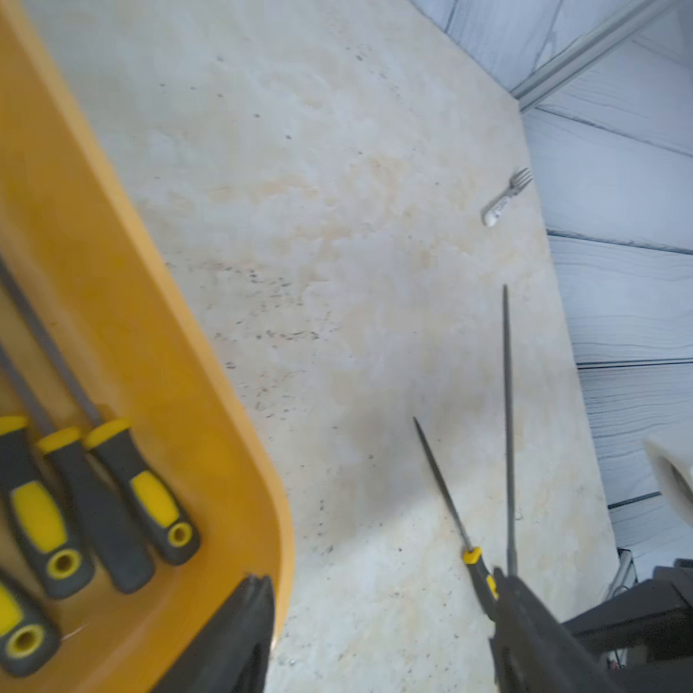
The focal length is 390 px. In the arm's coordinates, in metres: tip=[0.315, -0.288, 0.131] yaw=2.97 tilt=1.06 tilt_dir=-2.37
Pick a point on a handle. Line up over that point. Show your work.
Handle: pixel (166, 523)
Spot straight below the gripper: (197, 547)
Offset right in the picture ≈ -0.014 m
Offset up in the picture ≈ 0.009 m
Picture right, in the arm's axes = (cos(yaw), sin(yaw)) = (cos(2.97), sin(2.97)) = (-0.985, 0.171)
Picture up, in the arm's axes = (-sin(yaw), cos(yaw)) = (-0.171, -0.985)
Move = offset right × picture right + offset up × picture up = -0.014 × (-0.985, 0.171) + 0.009 × (-0.171, -0.985) = (0.012, -0.011) m
New position = tip + move = (0.315, -0.288) + (0.012, -0.011) = (0.327, -0.299) m
Length of the move = √(0.012² + (-0.011)²) = 0.016 m
Lined up to begin with (within 0.02 m)? 0.016 < 0.02, so yes
